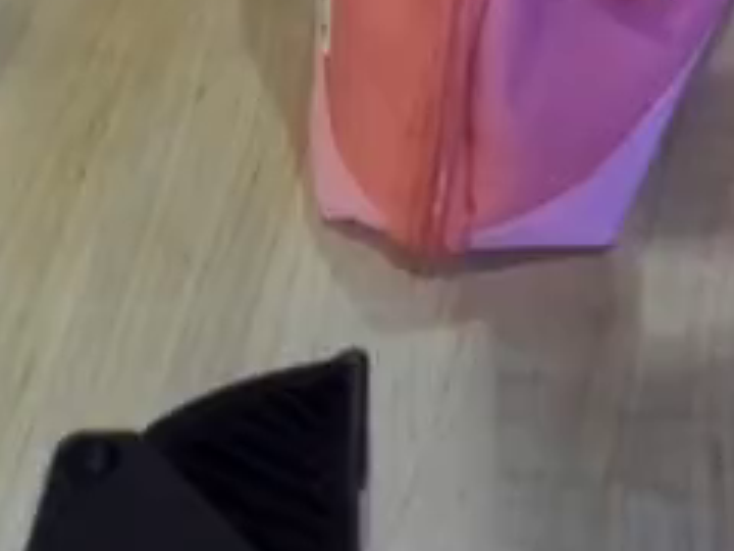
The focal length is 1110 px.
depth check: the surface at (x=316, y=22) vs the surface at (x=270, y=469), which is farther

surface at (x=316, y=22)

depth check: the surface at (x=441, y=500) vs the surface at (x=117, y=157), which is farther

surface at (x=117, y=157)

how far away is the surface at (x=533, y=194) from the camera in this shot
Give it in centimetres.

25.3

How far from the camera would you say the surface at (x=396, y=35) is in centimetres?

23.7

